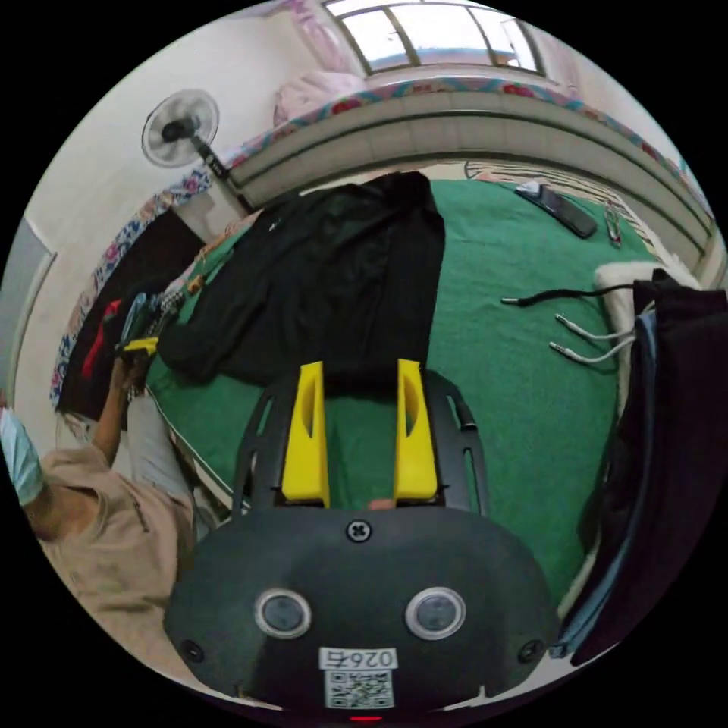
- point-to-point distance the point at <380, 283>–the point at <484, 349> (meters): 0.200
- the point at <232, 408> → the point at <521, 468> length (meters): 0.463
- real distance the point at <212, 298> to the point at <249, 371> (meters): 0.425
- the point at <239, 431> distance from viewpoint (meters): 0.330
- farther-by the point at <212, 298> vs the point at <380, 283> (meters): 0.239
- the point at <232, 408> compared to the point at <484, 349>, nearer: point at <484, 349>
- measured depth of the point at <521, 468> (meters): 0.185
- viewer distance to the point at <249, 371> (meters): 0.379
